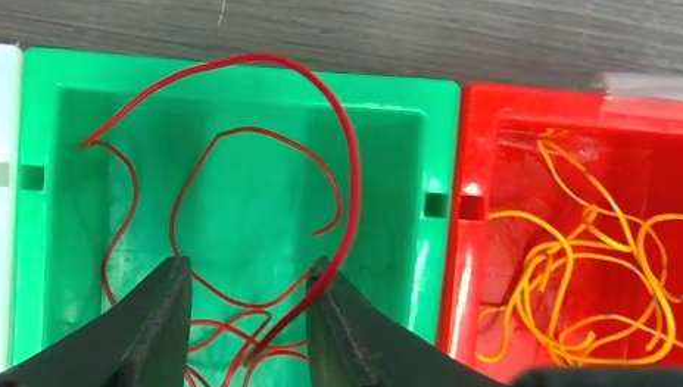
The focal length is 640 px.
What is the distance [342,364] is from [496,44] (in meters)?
0.207

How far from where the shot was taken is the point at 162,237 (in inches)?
9.65

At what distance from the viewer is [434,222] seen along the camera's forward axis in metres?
0.185

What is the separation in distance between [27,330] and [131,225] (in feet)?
0.265

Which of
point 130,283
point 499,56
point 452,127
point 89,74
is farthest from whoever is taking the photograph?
point 499,56

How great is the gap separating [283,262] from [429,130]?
0.322 ft

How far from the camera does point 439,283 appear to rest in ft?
0.614

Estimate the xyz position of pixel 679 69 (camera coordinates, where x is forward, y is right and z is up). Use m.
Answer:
(0.280, 0.137, 0.051)

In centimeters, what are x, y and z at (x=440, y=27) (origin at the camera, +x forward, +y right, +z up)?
(26.1, 3.9, 6.6)

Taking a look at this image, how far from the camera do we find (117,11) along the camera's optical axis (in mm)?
237

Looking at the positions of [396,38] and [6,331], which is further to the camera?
[396,38]

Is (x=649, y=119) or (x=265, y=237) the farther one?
(x=265, y=237)

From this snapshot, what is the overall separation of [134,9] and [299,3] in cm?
6.4

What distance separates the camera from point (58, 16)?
23.3 cm

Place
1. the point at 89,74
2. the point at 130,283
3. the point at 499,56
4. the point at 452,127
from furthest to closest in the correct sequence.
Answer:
1. the point at 499,56
2. the point at 130,283
3. the point at 452,127
4. the point at 89,74

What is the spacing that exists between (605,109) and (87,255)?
16.9 centimetres

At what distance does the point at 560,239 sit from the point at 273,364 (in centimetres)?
12.3

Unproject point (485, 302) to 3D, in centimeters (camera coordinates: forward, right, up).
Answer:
(26.7, 5.7, -4.4)

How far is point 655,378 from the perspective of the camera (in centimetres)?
3.7

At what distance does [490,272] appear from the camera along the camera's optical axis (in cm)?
26.6

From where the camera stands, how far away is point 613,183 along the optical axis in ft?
0.898

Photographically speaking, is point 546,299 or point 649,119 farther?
point 546,299

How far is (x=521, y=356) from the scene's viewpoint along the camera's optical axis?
0.892 ft
